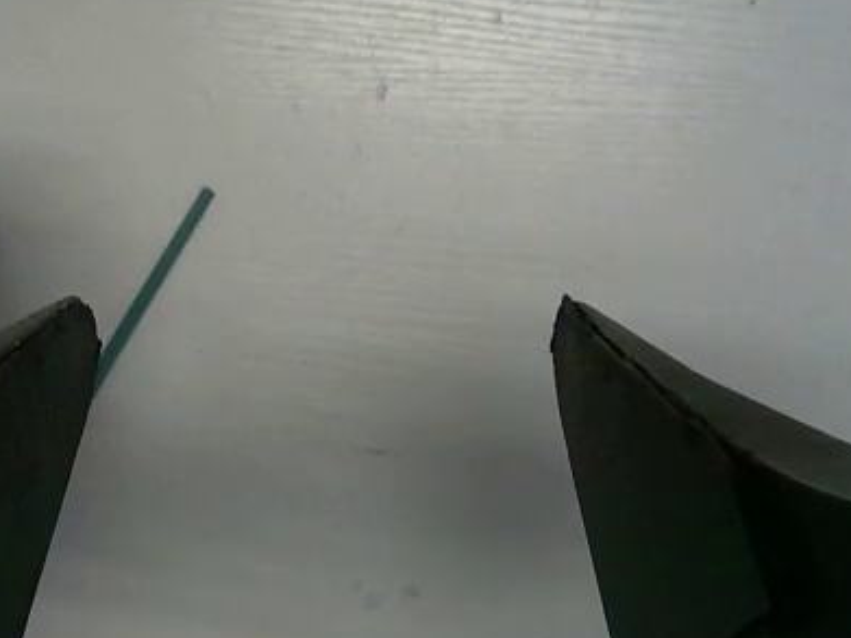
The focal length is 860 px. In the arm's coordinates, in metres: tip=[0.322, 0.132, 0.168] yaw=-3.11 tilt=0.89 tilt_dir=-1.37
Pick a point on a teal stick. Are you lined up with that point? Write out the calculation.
Teal stick: pixel (177, 244)
Going straight down, the gripper lands at: (434, 268)
Offset right in the picture ≈ -0.097 m
Offset up in the picture ≈ 0.007 m
Picture right, in the arm's axes = (cos(yaw), sin(yaw)) = (cos(-3.11), sin(-3.11)) = (-1.000, -0.032)
Picture up, in the arm's axes = (-sin(yaw), cos(yaw)) = (0.032, -1.000)
Move = offset right × picture right + offset up × picture up = -0.097 × (-1.000, -0.032) + 0.007 × (0.032, -1.000) = (0.097, -0.004) m
New position = tip + move = (0.322, 0.132) + (0.097, -0.004) = (0.419, 0.128) m
Distance to move = √(0.097² + (-0.004)²) = 0.097 m
Lined up (within 0.02 m)? 0.097 ≥ 0.02, so no
